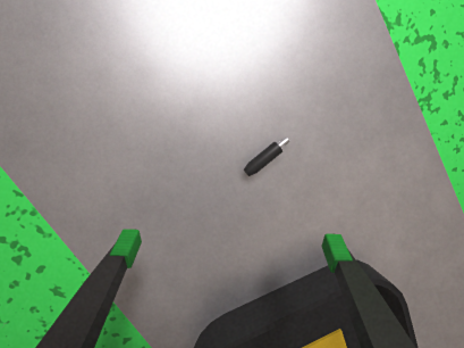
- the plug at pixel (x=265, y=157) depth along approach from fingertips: 8 cm
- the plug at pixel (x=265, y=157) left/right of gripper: Right
